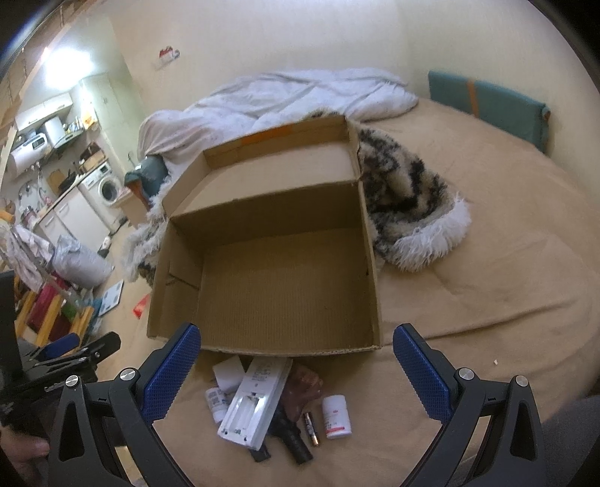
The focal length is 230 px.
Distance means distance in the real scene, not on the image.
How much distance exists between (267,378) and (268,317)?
4.12 inches

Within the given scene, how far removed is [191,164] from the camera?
14.70 inches

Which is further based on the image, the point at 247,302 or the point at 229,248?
the point at 229,248

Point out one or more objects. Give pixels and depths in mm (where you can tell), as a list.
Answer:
- small white bottle (336, 416): 201 mm
- furry black-and-white blanket (409, 209): 350 mm
- white duvet (281, 101): 1016 mm
- empty open cardboard box (368, 277)
- white battery charger (255, 405): 204 mm
- teal cushion (488, 101)

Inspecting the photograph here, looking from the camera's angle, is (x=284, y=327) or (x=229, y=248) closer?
(x=284, y=327)

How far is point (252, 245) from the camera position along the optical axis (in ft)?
1.23

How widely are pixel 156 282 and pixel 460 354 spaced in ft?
1.34

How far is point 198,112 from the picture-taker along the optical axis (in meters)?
1.08

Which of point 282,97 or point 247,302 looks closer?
point 247,302

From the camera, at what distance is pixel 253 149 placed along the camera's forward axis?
0.40 meters

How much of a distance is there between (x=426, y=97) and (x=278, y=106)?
46.78 inches

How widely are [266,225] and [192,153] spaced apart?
42.8 centimetres

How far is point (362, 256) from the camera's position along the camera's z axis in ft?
1.05

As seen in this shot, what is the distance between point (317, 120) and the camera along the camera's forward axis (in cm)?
35.1

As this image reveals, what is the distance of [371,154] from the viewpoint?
1.053 ft

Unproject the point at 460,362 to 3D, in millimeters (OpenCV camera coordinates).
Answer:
(194, 123, 206)

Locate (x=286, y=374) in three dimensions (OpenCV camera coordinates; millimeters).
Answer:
(-13, 130, 238)

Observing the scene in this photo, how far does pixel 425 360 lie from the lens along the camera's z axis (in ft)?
0.24
